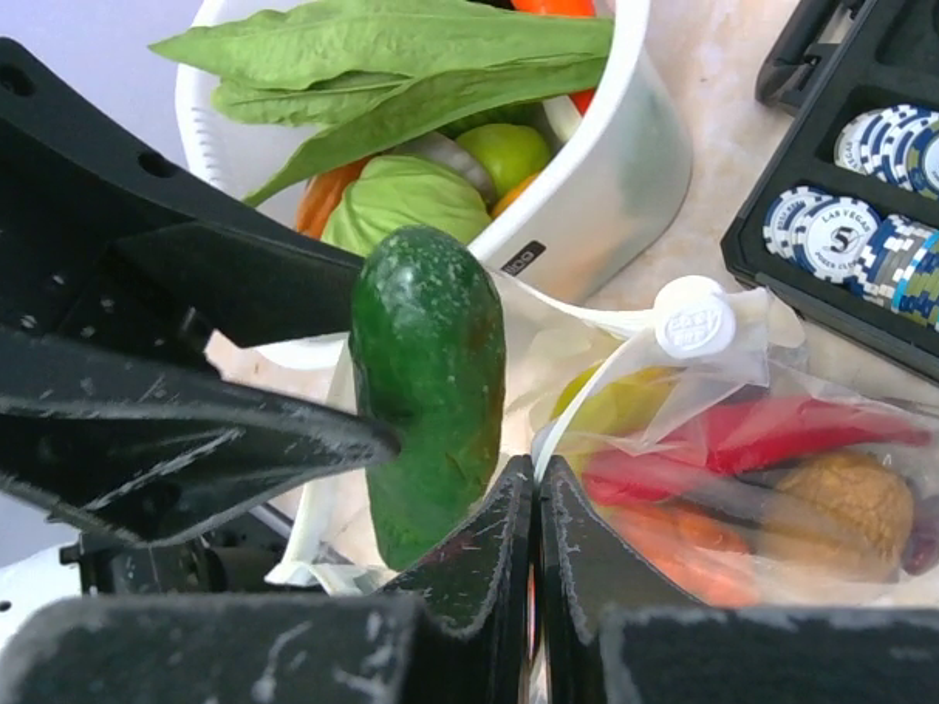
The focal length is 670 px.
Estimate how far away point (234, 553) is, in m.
0.497
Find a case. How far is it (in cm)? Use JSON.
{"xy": [901, 61], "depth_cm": 32.2}
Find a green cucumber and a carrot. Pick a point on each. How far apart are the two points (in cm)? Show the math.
Green cucumber: at (427, 341), depth: about 15.7 cm
Carrot: at (308, 209), depth: about 41.4 cm
Gap across the image: about 15.6 cm
Depth gap = 41.4 - 15.7 = 25.7 cm
Total distance = sqrt(gap across the image^2 + depth gap^2) = sqrt(15.6^2 + 25.7^2) = 30.1 cm
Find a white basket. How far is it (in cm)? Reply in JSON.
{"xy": [596, 209], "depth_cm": 33.4}
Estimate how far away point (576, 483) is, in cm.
12.4
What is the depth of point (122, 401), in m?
0.141
